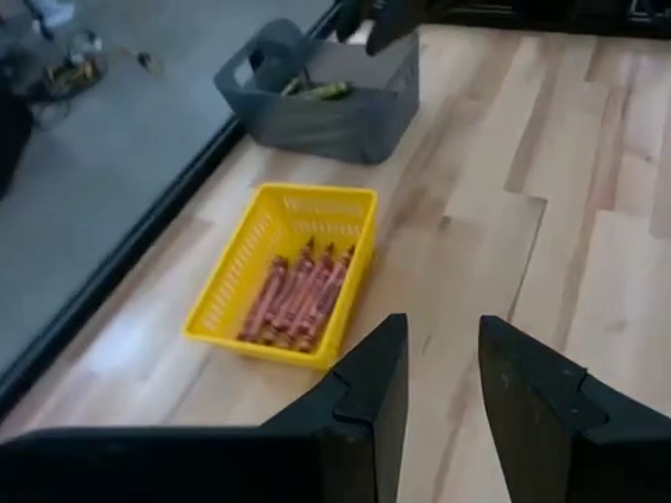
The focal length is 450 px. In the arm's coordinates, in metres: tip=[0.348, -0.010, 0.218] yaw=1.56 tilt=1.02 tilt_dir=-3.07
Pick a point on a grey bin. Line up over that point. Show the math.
Grey bin: at (348, 130)
Where the gripper would land: below the image
Error right in the image ~ -0.086 m
Error up in the image ~ 0.316 m
Image right, in the arm's axes = (cos(yaw), sin(yaw)) = (cos(1.56), sin(1.56)) = (0.011, 1.000)
Image up, in the arm's axes = (-sin(yaw), cos(yaw)) = (-1.000, 0.011)
Move = error right * image right + error up * image up = -0.086 * (0.011, 1.000) + 0.316 * (-1.000, 0.011) = (-0.317, -0.083) m
New position = tip + move = (0.348, -0.010) + (-0.317, -0.083) = (0.031, -0.093) m
Distance to move = sqrt((-0.317)**2 + (-0.083)**2) = 0.328 m
Lined up before moving (within 0.02 m)? 0.328 >= 0.02, so no
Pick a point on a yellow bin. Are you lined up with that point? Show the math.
Yellow bin: at (295, 211)
Where the gripper would land: below the image
Error right in the image ~ -0.135 m
Error up in the image ~ 0.235 m
Image right, in the arm's axes = (cos(yaw), sin(yaw)) = (cos(1.56), sin(1.56)) = (0.011, 1.000)
Image up, in the arm's axes = (-sin(yaw), cos(yaw)) = (-1.000, 0.011)
Move = error right * image right + error up * image up = -0.135 * (0.011, 1.000) + 0.235 * (-1.000, 0.011) = (-0.236, -0.132) m
New position = tip + move = (0.348, -0.010) + (-0.236, -0.132) = (0.112, -0.142) m
Distance to move = sqrt((-0.236)**2 + (-0.132)**2) = 0.270 m
Lined up (within 0.02 m)? 0.270 >= 0.02, so no
